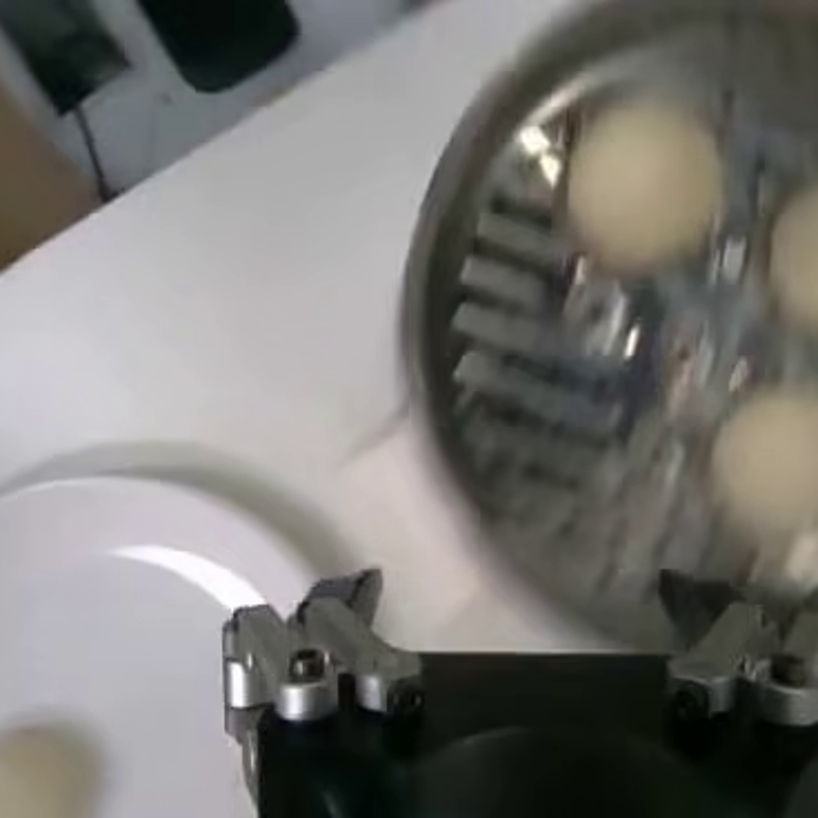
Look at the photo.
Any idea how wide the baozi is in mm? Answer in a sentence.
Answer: It measures about 77 millimetres.
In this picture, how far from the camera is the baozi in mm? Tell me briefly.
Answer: Estimated at 347 millimetres.
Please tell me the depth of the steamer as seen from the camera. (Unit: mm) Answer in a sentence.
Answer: Its depth is about 350 millimetres.
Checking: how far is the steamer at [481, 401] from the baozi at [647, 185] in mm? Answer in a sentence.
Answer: That's roughly 128 millimetres.
